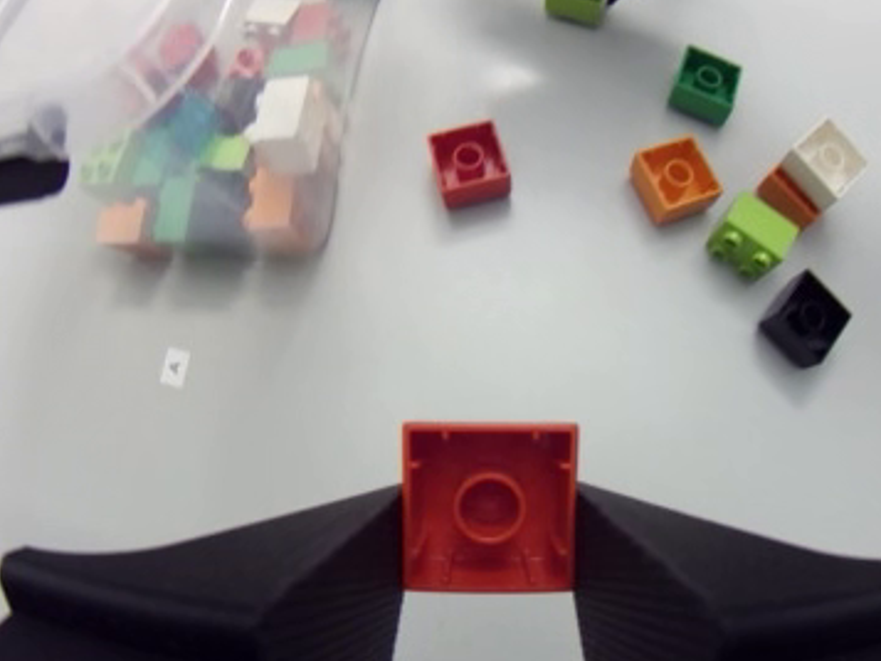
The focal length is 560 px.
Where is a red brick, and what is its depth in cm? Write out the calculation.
Position in the image: (489, 501)
Endpoints: (486, 593), (489, 425)
Apparent size = √((489 − 486)² + (593 − 425)²) = 168 px
Actual size ≈ 3.2 cm
Depth = focal length × actual size ÷ apparent size = 560 × 3.2 ÷ 168 = 10.7 cm
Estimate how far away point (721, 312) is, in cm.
24.3
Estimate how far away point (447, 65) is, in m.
0.274
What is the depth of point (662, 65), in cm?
26.9
